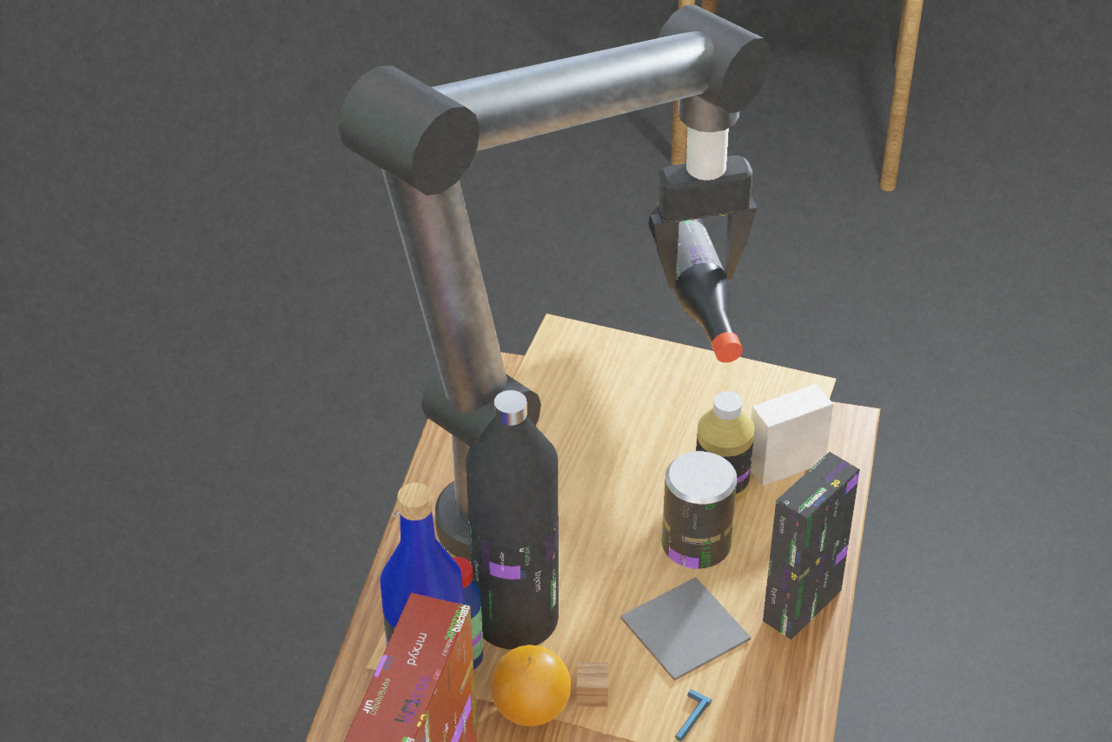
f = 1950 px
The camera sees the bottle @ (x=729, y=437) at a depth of 2.06 meters.
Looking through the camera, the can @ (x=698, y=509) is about 1.99 meters away.
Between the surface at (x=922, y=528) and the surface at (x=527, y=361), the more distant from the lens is the surface at (x=922, y=528).
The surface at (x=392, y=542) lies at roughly 2.09 meters from the camera.
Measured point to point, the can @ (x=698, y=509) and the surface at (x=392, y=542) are 0.34 meters apart.
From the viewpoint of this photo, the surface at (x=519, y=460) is 1.82 meters away.
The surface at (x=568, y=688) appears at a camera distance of 1.90 meters.
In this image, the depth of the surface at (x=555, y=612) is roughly 1.99 meters.
